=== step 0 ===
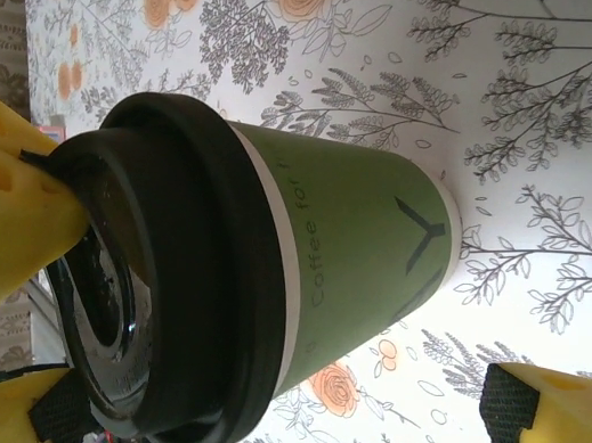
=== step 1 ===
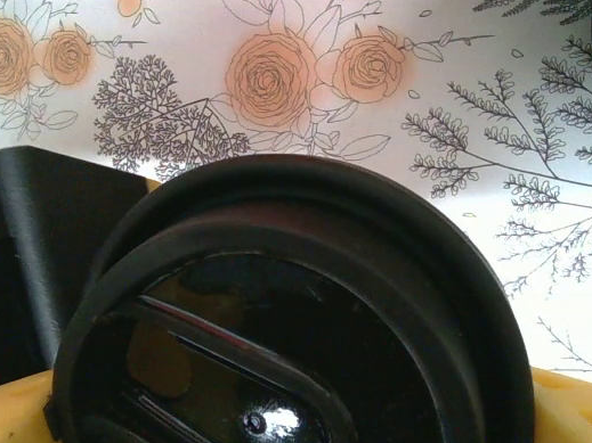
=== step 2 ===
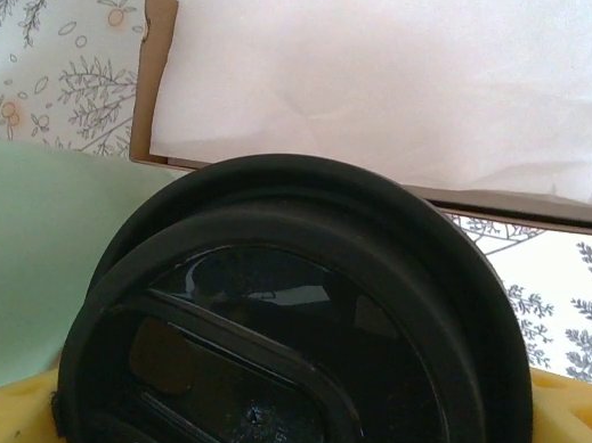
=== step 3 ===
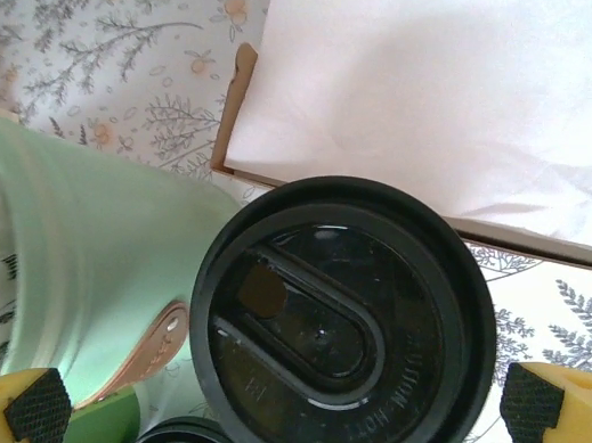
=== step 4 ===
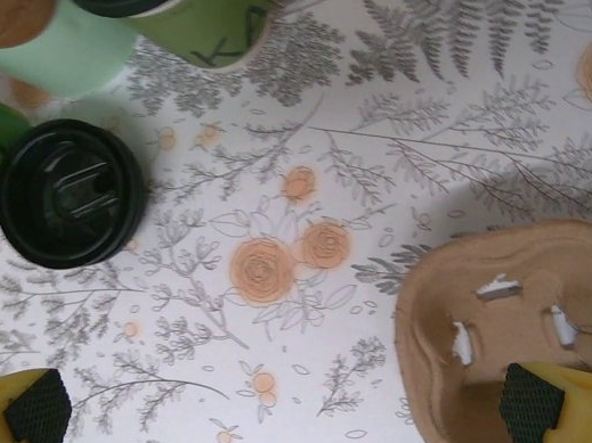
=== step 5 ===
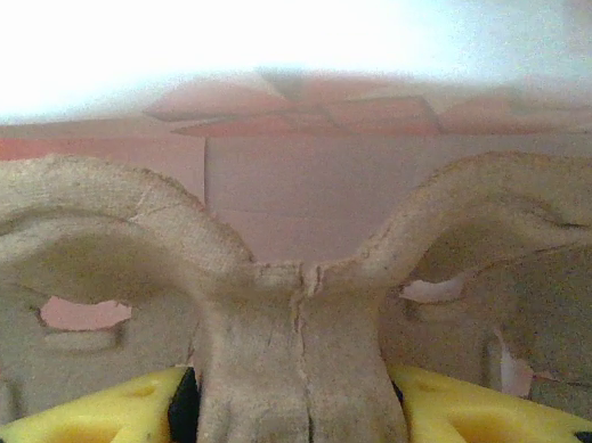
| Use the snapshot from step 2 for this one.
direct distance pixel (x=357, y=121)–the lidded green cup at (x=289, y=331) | 9.3 centimeters. |
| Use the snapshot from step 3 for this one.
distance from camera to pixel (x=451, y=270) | 11.5 centimeters. |
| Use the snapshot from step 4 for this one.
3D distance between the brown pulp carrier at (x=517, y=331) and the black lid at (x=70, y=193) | 27.1 centimeters. |
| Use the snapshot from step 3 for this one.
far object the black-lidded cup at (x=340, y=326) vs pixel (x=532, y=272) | Pixel (x=532, y=272). |
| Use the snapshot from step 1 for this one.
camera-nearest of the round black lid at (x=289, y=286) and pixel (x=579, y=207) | The round black lid at (x=289, y=286). |
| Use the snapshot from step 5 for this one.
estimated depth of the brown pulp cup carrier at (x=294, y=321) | 7.1 centimeters. |
